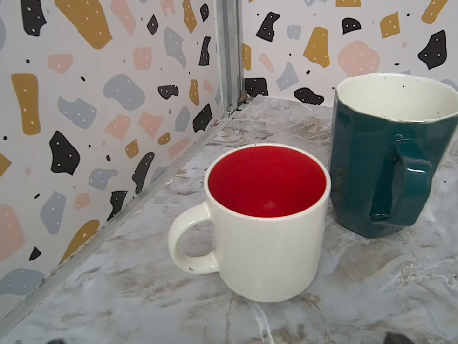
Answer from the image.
Input: In a mirror-image copy of this picture, where would the red-lined mug seen at (266,183) be relative to the dark green mug seen at (387,171): right or left?
[A] right [B] left
Output: [A] right
Input: Name the side of the red-lined mug seen at (266,183) where the dark green mug seen at (387,171) isn't, left or right.
[A] right [B] left
Output: [B] left
